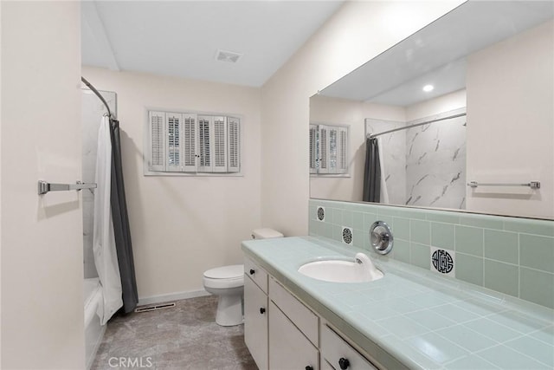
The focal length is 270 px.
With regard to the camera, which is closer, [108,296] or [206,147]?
[108,296]

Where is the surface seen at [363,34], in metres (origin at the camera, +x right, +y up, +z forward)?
(0.52, 0.91, 1.62)

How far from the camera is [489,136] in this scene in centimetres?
103

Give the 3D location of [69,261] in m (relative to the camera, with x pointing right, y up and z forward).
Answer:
(-0.91, -0.33, 1.17)

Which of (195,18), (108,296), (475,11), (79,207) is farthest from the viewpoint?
(108,296)

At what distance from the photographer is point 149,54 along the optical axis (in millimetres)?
2439

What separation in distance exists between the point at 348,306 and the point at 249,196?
8.09 feet

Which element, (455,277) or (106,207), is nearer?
(455,277)

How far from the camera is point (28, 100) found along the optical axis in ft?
2.66

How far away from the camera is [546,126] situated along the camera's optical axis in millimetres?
852

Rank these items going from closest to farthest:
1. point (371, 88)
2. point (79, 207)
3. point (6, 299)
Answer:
point (6, 299), point (79, 207), point (371, 88)

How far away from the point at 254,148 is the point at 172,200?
44.1 inches

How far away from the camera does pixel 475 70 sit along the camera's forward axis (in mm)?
1068

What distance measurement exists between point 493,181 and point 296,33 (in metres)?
1.76

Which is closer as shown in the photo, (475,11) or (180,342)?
(475,11)

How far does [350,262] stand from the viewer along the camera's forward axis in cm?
151

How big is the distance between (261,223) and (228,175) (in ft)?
2.37

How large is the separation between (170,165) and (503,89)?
2789 mm

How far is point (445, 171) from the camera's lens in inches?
47.7

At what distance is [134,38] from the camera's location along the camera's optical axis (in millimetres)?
2182

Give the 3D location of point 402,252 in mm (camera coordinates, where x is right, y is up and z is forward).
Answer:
(622, -334, 1323)

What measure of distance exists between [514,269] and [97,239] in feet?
9.27

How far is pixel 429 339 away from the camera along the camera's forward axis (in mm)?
710
